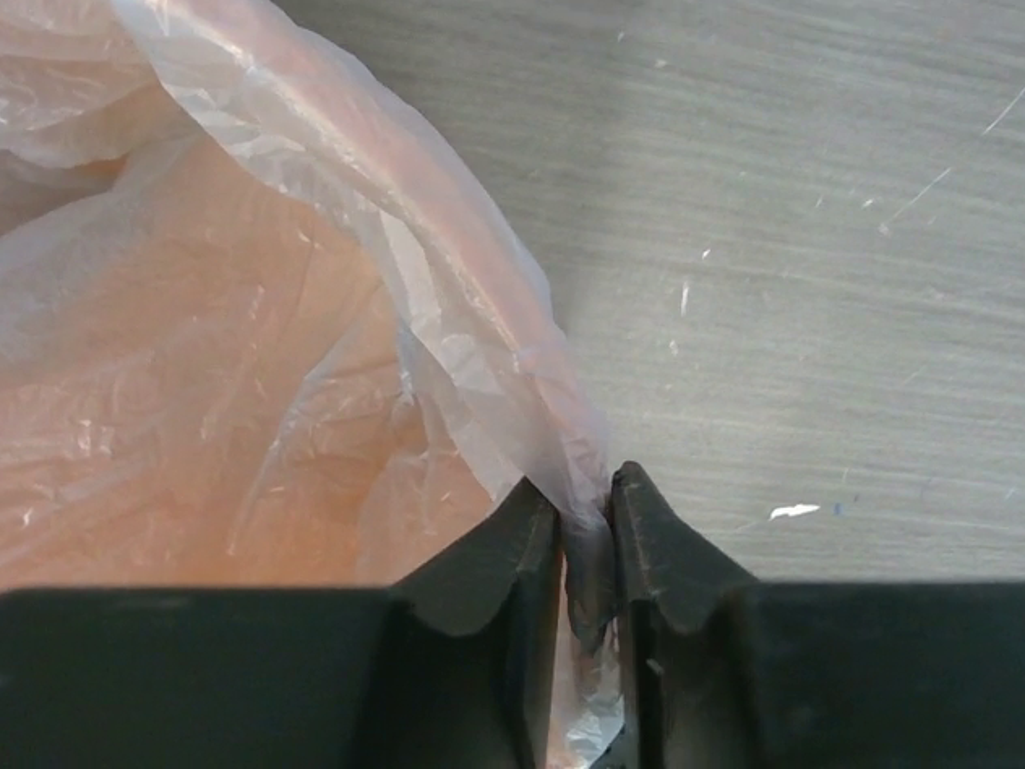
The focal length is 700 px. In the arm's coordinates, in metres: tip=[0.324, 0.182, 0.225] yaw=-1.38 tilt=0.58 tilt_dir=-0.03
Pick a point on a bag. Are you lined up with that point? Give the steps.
Bag: pixel (250, 383)
Going straight down, the gripper lands at: (530, 293)
Gap right in the image ≈ -0.131 m
Gap up in the image ≈ -0.033 m
Image right, in the arm's axes = (cos(yaw), sin(yaw)) = (cos(-1.38), sin(-1.38)) = (0.190, -0.982)
Image up, in the arm's axes = (-sin(yaw), cos(yaw)) = (0.982, 0.190)
Move = gap right × image right + gap up × image up = -0.131 × (0.190, -0.982) + (-0.033) × (0.982, 0.190) = (-0.057, 0.122) m
Goal = tip + move = (0.324, 0.182) + (-0.057, 0.122) = (0.267, 0.304) m
Length of the move = √((-0.057)² + 0.122²) = 0.135 m
Lined up (within 0.02 m)? 0.135 ≥ 0.02, so no
